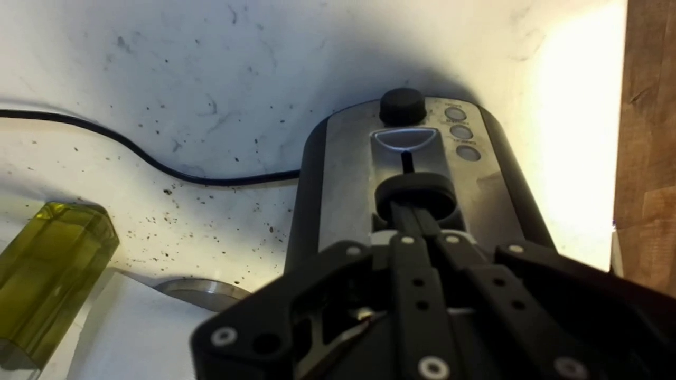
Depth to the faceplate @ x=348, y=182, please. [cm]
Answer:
About 21 cm from the camera.
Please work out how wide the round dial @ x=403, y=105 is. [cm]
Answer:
About 3 cm across.
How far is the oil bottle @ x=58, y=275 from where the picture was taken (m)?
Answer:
Its depth is about 0.32 m.
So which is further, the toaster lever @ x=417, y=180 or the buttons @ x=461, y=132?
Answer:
The buttons sits farther back.
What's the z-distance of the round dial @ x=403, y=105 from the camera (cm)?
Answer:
I'd say 23 cm.
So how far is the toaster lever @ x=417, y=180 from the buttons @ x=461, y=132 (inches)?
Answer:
Straight line: 3 in.
